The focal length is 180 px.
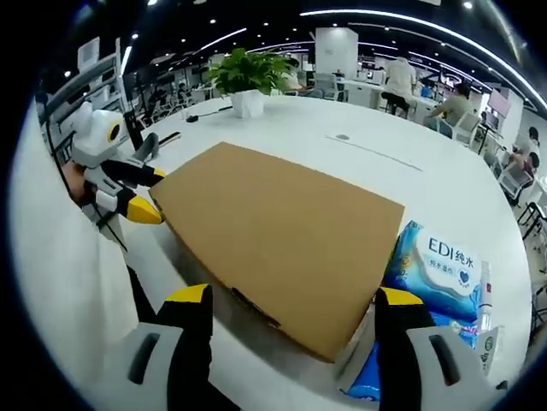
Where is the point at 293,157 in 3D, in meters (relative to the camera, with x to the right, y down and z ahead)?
(0.014, -0.120, 0.413)

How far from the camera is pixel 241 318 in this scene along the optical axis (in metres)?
0.173

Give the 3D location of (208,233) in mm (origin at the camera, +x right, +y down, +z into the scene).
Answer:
(-65, 20, 138)

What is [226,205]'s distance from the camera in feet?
0.524

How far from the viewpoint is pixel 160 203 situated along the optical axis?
179 millimetres

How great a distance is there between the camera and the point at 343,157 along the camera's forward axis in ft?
1.332

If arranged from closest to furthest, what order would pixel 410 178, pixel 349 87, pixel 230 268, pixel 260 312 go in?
pixel 260 312 < pixel 230 268 < pixel 410 178 < pixel 349 87

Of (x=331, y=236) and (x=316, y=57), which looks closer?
(x=331, y=236)

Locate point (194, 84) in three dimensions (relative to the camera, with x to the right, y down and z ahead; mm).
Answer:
(-3245, -4343, 4540)

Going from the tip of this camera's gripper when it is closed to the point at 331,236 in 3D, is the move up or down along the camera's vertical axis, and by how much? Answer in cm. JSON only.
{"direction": "up", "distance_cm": 3.5}

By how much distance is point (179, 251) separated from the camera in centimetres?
24.0

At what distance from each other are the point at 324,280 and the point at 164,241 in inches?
10.95

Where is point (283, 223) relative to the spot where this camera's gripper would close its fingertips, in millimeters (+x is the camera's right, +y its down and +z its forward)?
(-15, -45, 12)

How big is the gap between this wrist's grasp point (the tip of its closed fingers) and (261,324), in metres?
0.091

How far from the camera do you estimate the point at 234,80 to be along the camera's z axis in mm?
550

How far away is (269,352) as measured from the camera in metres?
0.144

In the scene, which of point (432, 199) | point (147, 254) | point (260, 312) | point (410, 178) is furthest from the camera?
point (410, 178)

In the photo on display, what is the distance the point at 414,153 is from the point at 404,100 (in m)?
2.162

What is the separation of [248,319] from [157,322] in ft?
0.445

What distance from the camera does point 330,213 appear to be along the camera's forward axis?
5.65 inches

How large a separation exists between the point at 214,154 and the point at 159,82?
21.020 feet

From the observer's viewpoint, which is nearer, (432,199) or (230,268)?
(230,268)

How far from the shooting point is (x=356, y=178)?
0.346 m

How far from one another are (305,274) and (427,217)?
0.290 meters

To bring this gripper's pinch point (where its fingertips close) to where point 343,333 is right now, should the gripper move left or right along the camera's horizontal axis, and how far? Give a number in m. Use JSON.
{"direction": "right", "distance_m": 0.019}

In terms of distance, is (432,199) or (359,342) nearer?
(359,342)

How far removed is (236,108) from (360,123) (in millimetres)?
532
